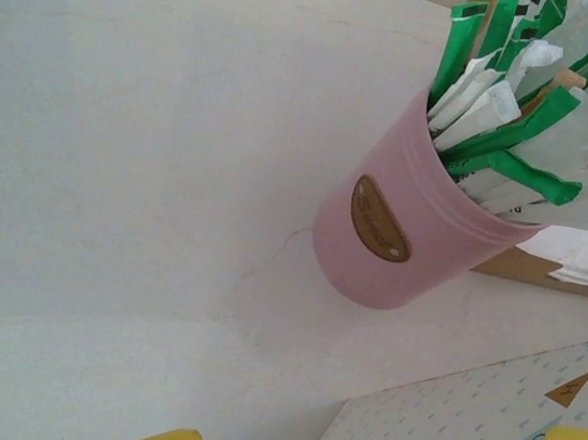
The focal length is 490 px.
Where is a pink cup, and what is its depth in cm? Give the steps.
Position in the image: (383, 240)
Opposite edges: (360, 165), (453, 276)
Size in pixels = √((453 - 360)² + (276 - 165)²) = 145 px
Actual size ≈ 9.1 cm
Distance from the camera = focal length × actual size / size in pixels = 490 × 9.1 / 145 = 30.8 cm
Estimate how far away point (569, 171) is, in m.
0.195
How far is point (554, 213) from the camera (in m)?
0.223
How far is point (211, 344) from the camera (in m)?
0.313
